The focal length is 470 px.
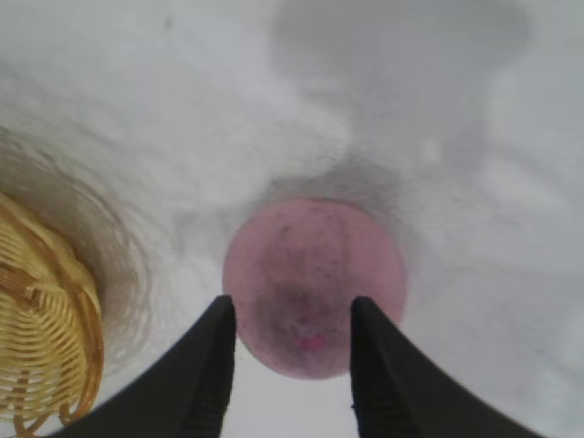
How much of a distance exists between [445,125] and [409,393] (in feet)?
0.306

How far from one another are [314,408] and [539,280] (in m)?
0.093

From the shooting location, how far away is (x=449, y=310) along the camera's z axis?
0.163m

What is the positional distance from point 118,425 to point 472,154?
0.122m

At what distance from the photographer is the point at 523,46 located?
0.131 meters

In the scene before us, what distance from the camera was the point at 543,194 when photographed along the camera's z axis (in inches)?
5.54

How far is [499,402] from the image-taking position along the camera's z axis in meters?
0.168

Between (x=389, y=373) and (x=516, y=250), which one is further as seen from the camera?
(x=516, y=250)

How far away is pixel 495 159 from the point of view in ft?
0.472

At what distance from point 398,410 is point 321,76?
0.345 feet

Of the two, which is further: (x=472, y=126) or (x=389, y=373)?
(x=472, y=126)

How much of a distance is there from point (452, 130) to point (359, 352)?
77mm

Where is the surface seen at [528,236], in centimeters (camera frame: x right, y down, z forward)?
(7.2, 0.9, 14.6)

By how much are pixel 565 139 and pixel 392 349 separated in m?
0.085

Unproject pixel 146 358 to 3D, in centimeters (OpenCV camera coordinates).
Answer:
(-6.3, 6.3, 19.9)

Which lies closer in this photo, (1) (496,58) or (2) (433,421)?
(2) (433,421)

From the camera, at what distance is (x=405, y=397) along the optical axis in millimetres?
77

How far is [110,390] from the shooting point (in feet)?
0.698

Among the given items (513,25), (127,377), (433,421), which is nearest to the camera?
(433,421)

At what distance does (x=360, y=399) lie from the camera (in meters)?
0.108

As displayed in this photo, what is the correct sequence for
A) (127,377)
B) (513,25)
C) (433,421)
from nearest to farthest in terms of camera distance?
1. (433,421)
2. (513,25)
3. (127,377)

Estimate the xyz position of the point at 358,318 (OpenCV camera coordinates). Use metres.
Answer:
(0.015, 0.026, 0.109)

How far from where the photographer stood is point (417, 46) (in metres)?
0.142
